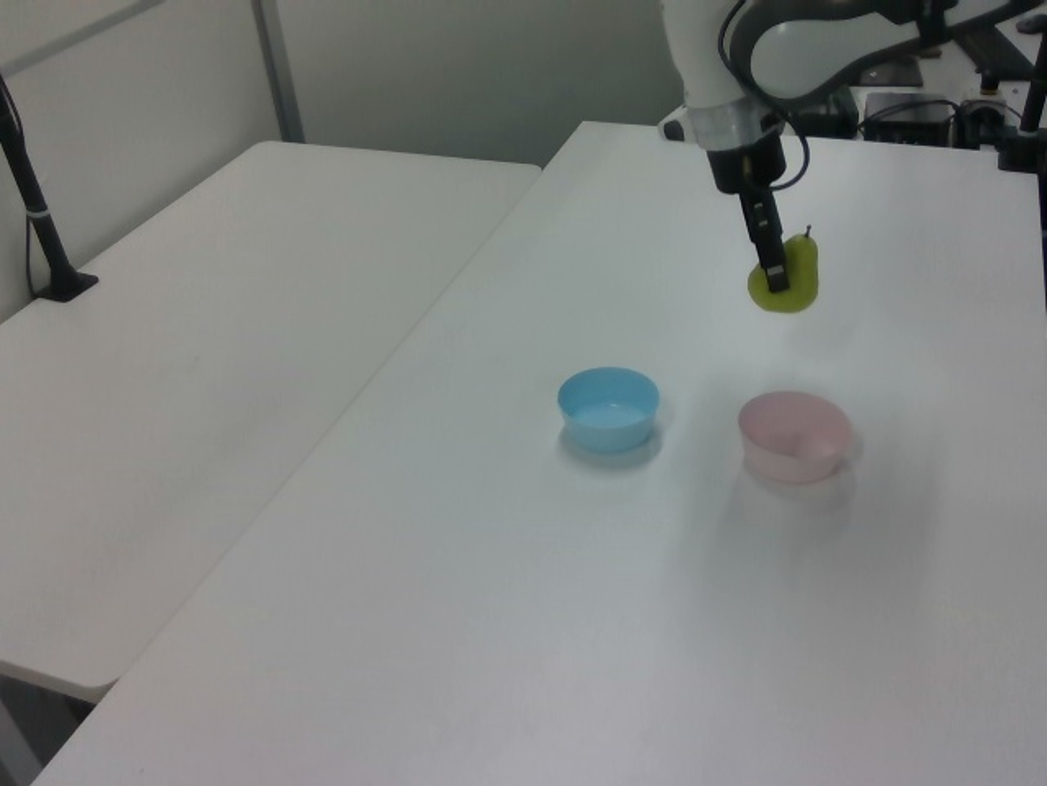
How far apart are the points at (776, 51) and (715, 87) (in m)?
0.132
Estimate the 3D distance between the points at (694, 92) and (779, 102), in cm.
13.3
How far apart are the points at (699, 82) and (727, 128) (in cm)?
5.3
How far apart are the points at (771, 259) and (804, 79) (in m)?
0.240
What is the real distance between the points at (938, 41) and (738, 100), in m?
0.201
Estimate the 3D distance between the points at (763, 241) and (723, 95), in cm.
15.7
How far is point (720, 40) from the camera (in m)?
0.942
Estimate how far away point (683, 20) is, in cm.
94.3
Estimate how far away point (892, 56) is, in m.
0.835
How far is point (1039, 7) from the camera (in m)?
0.807
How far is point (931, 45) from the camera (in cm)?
82.4
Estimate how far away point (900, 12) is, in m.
0.811
